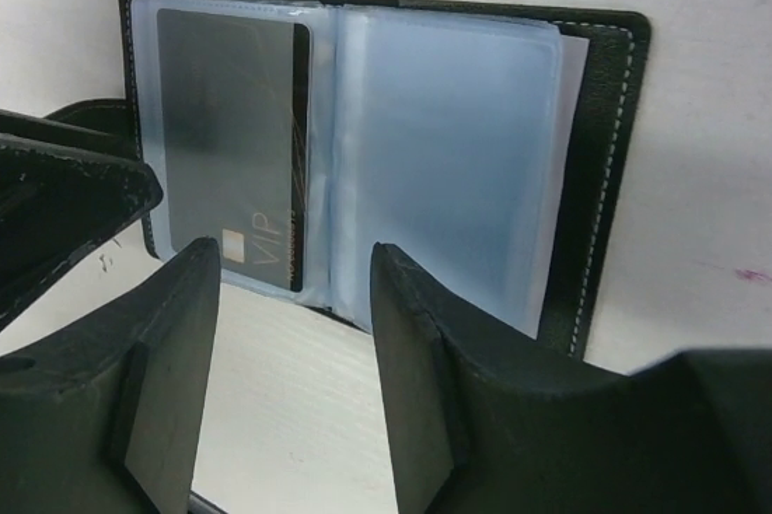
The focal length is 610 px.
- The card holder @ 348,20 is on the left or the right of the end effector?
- right
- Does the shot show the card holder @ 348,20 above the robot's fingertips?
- yes
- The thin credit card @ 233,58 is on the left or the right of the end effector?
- left
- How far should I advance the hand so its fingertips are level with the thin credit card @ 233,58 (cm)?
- ~6.1 cm
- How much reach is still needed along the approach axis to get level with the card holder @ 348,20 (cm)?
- ~5.3 cm
